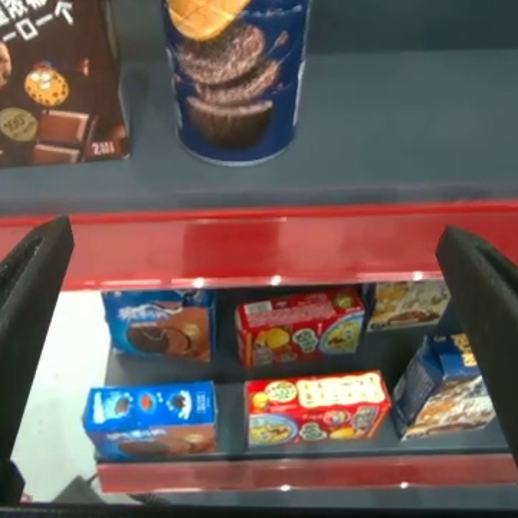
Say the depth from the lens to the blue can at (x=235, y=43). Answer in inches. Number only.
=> 7.4
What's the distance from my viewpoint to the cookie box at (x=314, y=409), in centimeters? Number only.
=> 46.8
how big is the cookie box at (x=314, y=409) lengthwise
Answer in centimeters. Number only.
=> 14.3
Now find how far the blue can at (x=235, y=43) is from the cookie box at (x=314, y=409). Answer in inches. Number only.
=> 14.7
